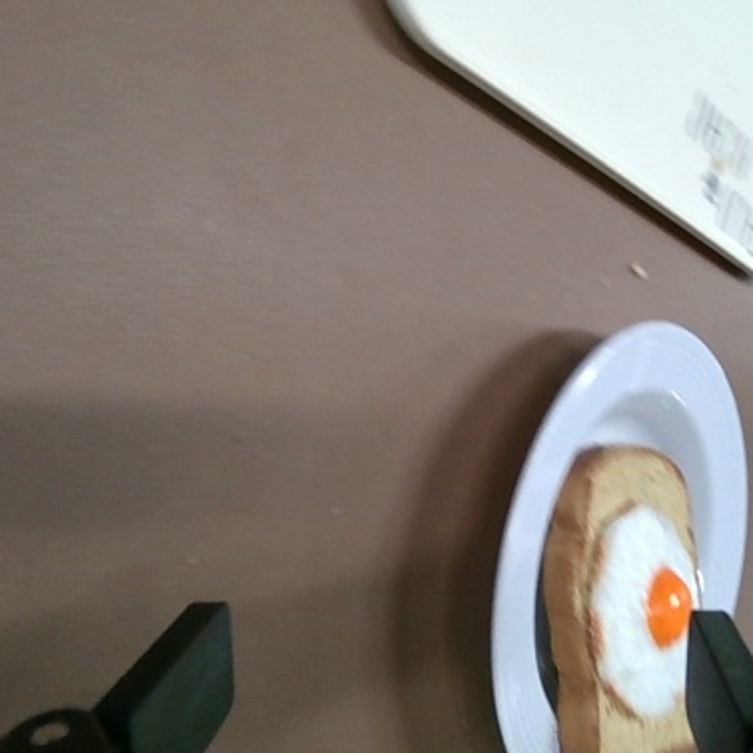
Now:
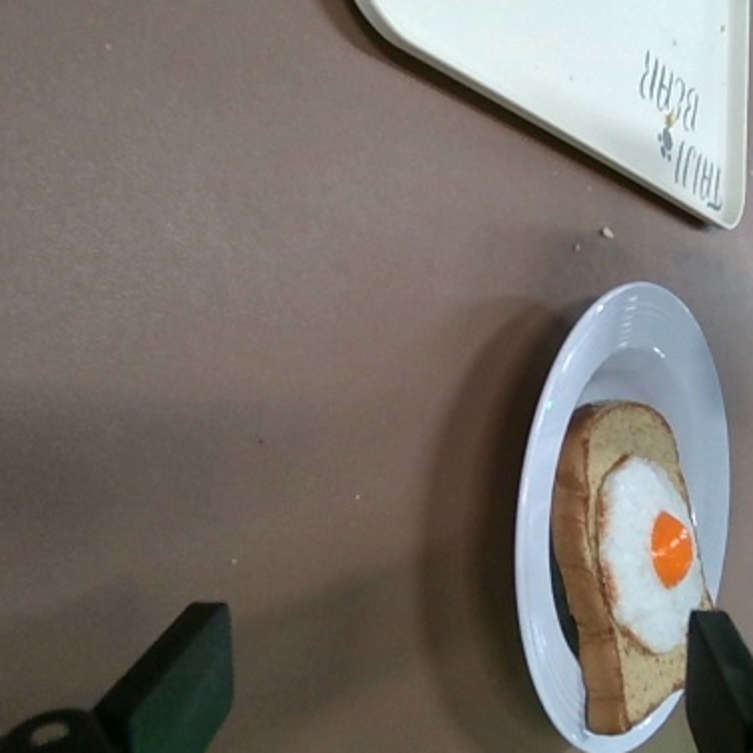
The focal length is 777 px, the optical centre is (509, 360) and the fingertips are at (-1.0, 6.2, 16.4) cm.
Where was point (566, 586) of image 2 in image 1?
[551, 632]
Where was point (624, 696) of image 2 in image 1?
out of view
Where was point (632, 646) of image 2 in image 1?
[614, 706]
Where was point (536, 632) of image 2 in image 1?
[510, 678]
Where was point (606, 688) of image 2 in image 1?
[581, 747]
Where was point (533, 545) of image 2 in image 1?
[517, 583]
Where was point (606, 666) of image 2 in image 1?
[584, 723]
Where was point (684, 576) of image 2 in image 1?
[680, 638]
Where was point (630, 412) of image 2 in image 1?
[642, 458]
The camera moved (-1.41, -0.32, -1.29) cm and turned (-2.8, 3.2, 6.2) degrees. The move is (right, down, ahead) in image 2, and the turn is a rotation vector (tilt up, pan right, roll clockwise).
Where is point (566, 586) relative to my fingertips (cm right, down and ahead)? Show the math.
Match in image 1: (551, 632)
Lens distortion: small
Without the rotation = (551, 632) rotated by (2.8, -3.2, -6.2) degrees = (534, 586)
Disparity in x = 534 − 566 = -32 px
Pixels from centre = 534 − 509 = 25 px
Depth = (focal length × move right − pixels from centre × move ahead) / disparity = (777 × (-1.41) − 25 × (-1.29)) / (-32) = (-1095.57 − (-32.25)) / (-32) = -1063.32 / (-32) = 33.2 cm
Right of the camera = (x − centre x) × depth / focal length = (566 − 509) × 33.2 / 777 = 2.4 cm
Down from the camera = (y − centre y) × depth / focal length = (586 − 360) × 33.2 / 777 = 9.7 cm
From the fingertips = (right, down, depth) − fingertips = (2.4, 9.7, 33.2) − (-1.0, 6.2, 16.4) = (3.4, 3.5, 16.8) cm
Between the fingers? no
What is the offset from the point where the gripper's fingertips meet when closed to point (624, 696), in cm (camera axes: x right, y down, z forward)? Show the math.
Match in image 1: out of view, so can't triangulate
Depth by eye ≈ 32.0 cm
Right of the camera = (x − centre x) × depth / focal length = (624 − 509) × 32.0 / 777 = 4.7 cm
Down from the camera = (y − centre y) × depth / focal length = (696 − 360) × 32.0 / 777 = 13.8 cm
From the fingertips = (right, down, depth) − fingertips = (4.7, 13.8, 32.0) − (-1.0, 6.2, 16.4) = (5.7, 7.6, 15.6) cm
Between the fingers? no
